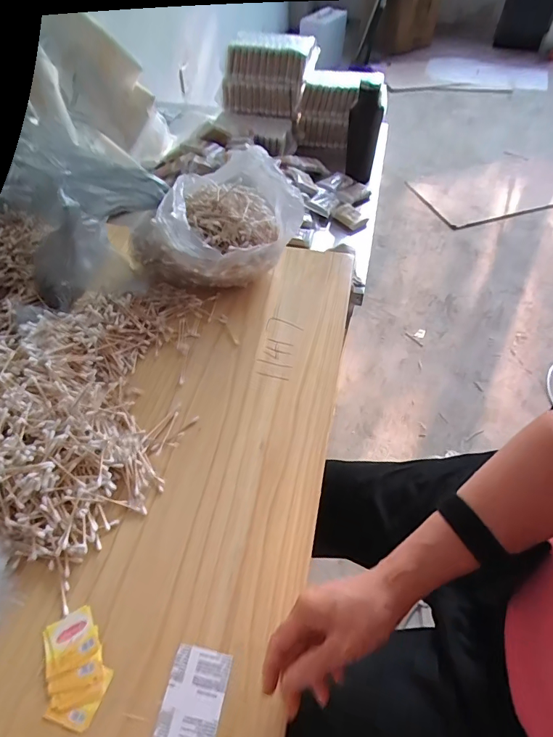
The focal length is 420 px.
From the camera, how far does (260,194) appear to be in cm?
73.1

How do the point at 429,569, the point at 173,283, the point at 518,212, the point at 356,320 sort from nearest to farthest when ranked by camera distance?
1. the point at 429,569
2. the point at 173,283
3. the point at 356,320
4. the point at 518,212

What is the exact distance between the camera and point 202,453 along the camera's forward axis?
1.725 ft

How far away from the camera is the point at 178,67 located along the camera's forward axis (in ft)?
4.995

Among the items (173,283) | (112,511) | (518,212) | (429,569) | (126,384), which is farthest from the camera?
(518,212)

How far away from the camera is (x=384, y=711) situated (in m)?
0.371

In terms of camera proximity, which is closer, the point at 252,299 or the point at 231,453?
the point at 231,453

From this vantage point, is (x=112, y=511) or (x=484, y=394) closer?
(x=112, y=511)

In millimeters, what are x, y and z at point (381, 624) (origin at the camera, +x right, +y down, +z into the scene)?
(80, 195, 324)

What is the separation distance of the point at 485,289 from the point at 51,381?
1.295 metres

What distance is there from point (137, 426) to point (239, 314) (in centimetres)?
24.0

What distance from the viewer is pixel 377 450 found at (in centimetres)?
105.1

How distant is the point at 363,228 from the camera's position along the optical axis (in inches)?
36.37

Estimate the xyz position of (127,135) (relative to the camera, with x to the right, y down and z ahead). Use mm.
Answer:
(-385, -602, 1096)

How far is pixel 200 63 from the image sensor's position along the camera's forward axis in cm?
173.8

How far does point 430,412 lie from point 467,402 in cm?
10.2

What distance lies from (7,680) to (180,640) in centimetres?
15.5

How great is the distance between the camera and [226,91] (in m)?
1.111

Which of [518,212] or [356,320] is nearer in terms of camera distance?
[356,320]

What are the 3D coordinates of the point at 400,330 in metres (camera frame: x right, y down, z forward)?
(0.384, -0.118, 1.310)

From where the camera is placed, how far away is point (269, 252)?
65.4 cm

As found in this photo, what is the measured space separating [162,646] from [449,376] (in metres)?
0.999

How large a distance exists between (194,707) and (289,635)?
119mm
